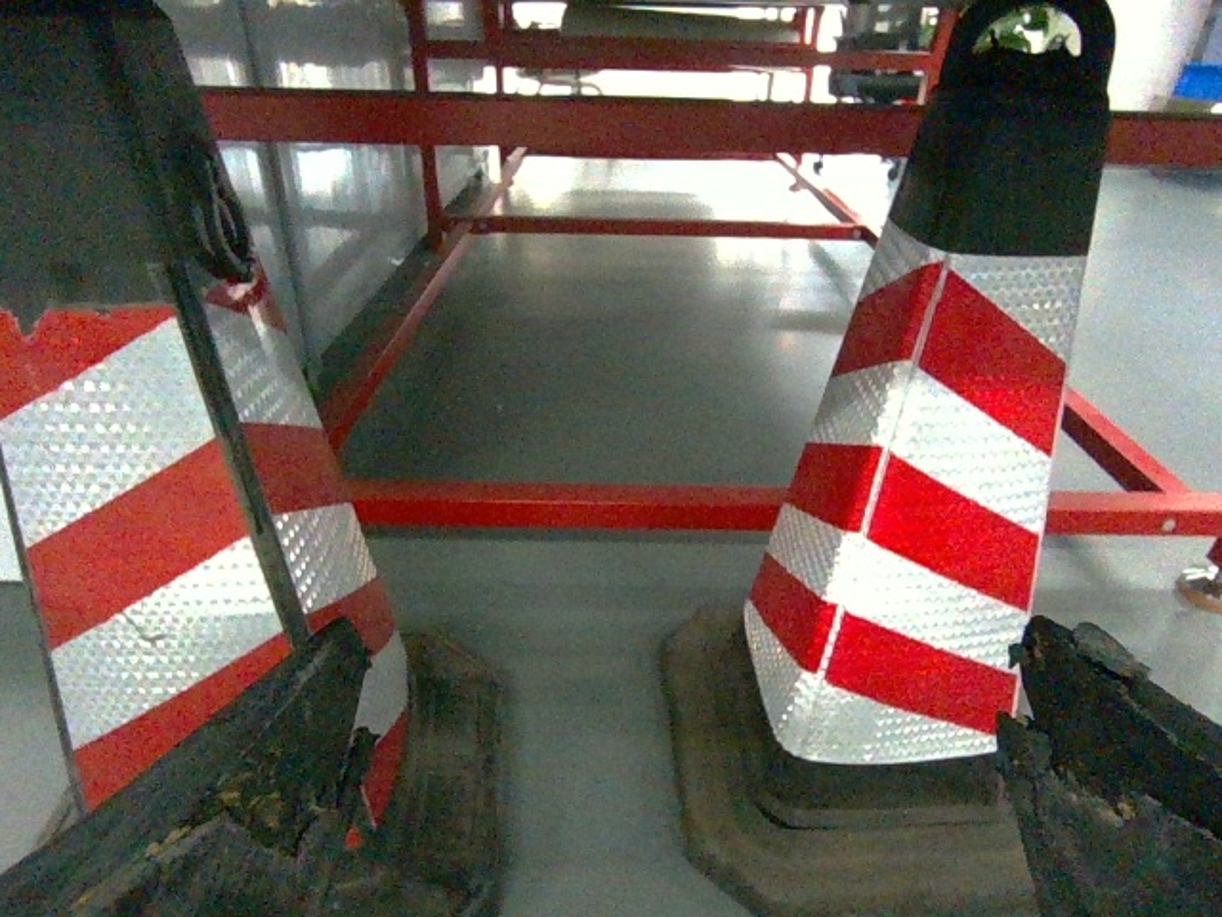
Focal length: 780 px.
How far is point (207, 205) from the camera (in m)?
0.38
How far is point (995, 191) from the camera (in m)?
0.46
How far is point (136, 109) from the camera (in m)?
0.35
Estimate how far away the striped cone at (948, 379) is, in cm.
53.1
